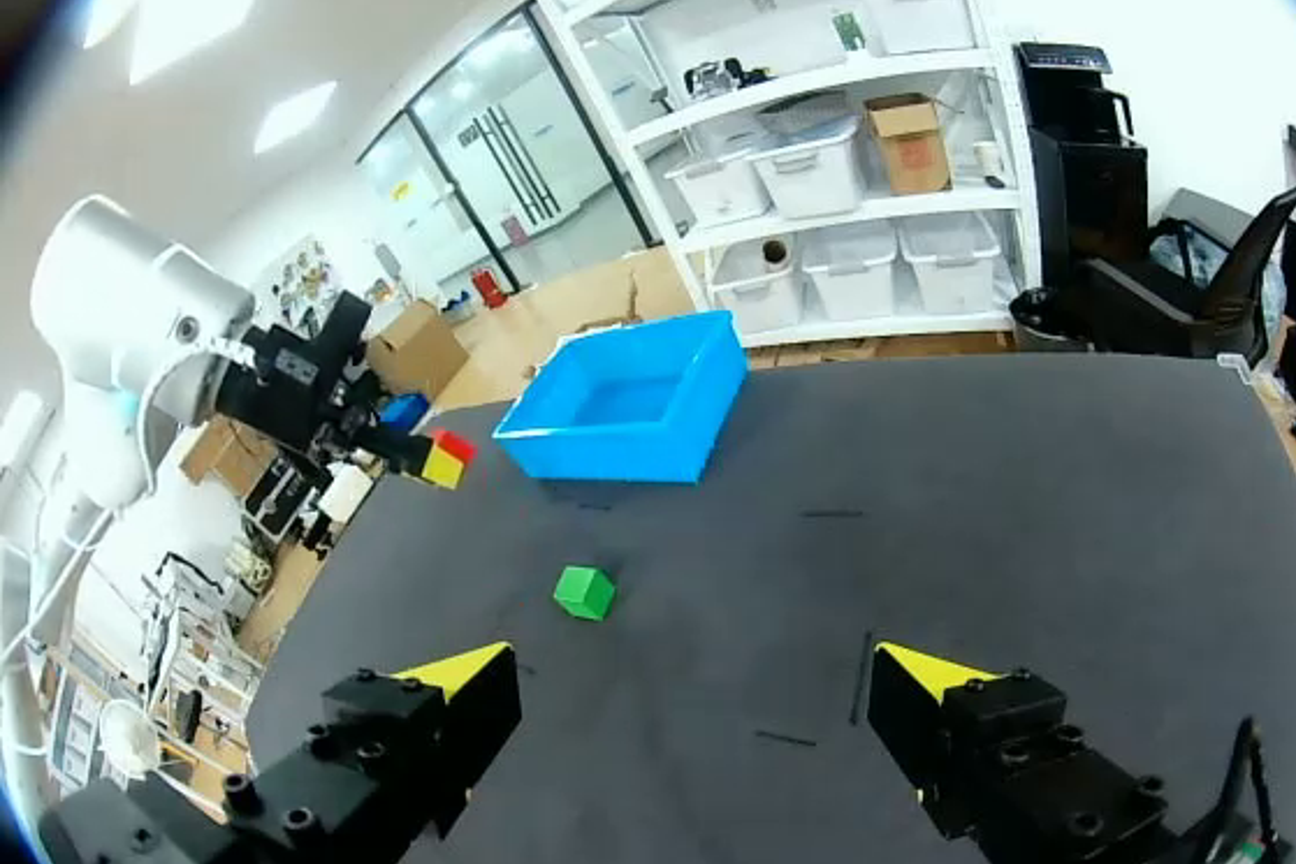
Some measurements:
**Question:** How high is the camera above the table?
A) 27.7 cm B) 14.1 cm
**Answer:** A

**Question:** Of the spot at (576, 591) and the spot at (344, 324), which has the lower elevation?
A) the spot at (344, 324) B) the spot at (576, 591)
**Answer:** B

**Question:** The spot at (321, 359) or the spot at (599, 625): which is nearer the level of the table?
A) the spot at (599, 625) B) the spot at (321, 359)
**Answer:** A

